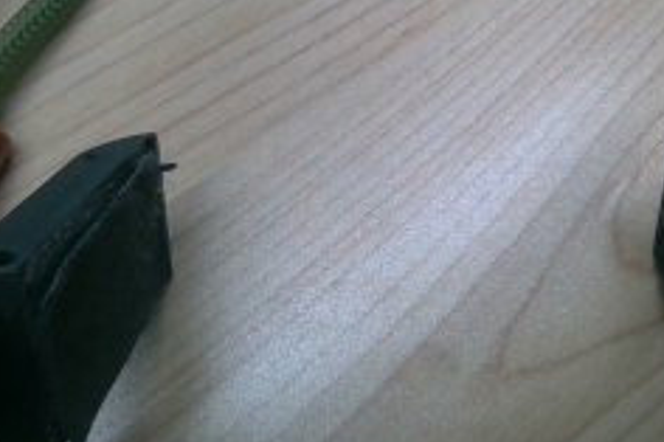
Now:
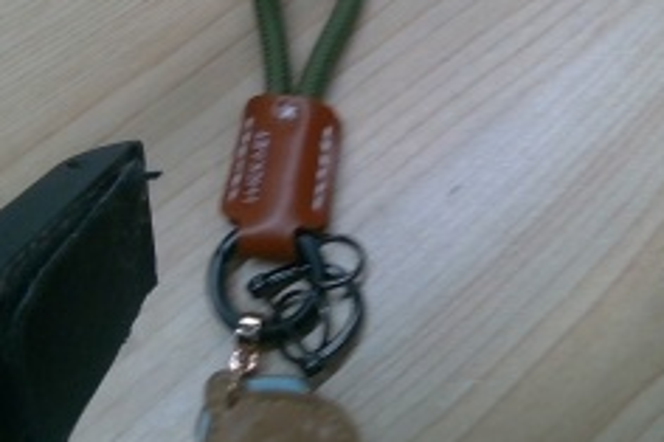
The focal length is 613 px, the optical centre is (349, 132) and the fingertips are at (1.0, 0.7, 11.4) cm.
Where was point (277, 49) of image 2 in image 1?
out of view
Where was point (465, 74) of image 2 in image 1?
[212, 85]
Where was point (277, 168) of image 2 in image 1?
out of view
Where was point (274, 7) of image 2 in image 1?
out of view
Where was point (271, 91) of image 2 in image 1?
out of view
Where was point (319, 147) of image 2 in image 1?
out of view
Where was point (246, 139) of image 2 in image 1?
out of view
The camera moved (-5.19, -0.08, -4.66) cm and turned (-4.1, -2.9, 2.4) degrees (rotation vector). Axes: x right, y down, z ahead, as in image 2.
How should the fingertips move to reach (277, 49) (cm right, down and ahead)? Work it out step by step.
In image 1: out of view, so can't triangulate
Depth by eye ~ 16.1 cm
Right of the camera = (x - centre x) * depth / focal length = (277 - 349) * 16.1 / 613 = -1.9 cm
Down from the camera = (y - centre y) * depth / focal length = (49 - 132) * 16.1 / 613 = -2.2 cm
From the fingertips = (right, down, depth) - fingertips = (-1.9, -2.2, 16.1) - (1.0, 0.7, 11.4) = (-2.9, -2.9, 4.7) cm
Is that point where the fingertips would close? no
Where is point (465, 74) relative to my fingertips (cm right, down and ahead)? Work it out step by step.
In image 1: (212, 85)
Lens distortion: small
With the camera's turn undone = (212, 85) rotated by (4.1, 2.9, -2.4) degrees = (241, 46)
Shift in x = 241 - 465 = -224 px
Pixels from centre = 241 - 349 = -108 px
Depth = (focal length * move right - pixels from centre * move ahead) / shift = (613 * (-5.19) - (-108) * (-4.66)) / (-224) = (-3181.47 - 503.28) / (-224) = -3684.75 / (-224) = 16.4 cm
Right of the camera = (x - centre x) * depth / focal length = (465 - 349) * 16.4 / 613 = 3.1 cm
Down from the camera = (y - centre y) * depth / focal length = (74 - 132) * 16.4 / 613 = -1.6 cm
From the fingertips = (right, down, depth) - fingertips = (3.1, -1.6, 16.4) - (1.0, 0.7, 11.4) = (2.1, -2.3, 5.0) cm
Is that point where the fingertips would close? no
